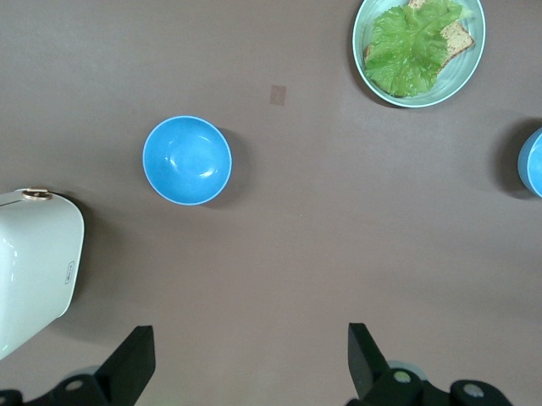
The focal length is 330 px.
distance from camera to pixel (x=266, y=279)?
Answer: 592 mm.
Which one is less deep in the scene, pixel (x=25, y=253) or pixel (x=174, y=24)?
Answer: Pixel (x=25, y=253).
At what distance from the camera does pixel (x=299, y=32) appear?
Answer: 508 mm.
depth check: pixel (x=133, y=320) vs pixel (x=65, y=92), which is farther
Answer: Pixel (x=133, y=320).
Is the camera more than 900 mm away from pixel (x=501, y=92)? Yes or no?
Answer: No.
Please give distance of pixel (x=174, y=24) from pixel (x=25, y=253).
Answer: 398 mm.
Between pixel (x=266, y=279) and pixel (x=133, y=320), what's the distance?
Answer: 263 mm.
